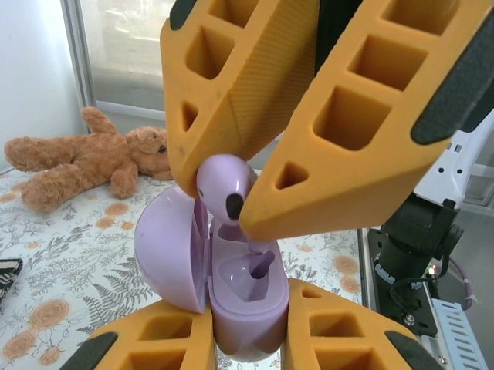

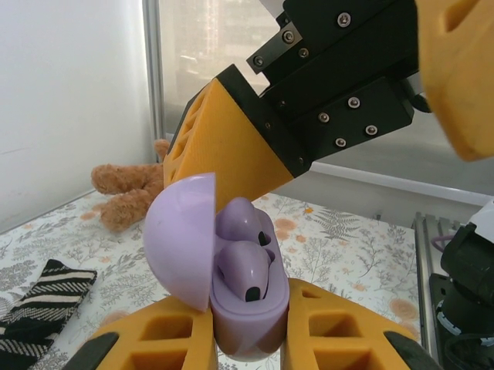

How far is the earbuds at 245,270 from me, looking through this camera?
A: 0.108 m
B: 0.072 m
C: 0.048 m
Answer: B
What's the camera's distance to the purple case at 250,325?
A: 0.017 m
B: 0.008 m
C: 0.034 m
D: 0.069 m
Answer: D
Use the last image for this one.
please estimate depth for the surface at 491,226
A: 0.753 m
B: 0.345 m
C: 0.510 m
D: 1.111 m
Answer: B
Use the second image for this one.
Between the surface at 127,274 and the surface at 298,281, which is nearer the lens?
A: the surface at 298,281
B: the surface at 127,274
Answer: A
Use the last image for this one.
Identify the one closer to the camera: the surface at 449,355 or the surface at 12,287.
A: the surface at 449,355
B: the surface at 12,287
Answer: A
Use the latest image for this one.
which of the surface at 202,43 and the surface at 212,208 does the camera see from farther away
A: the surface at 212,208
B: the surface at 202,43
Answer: B
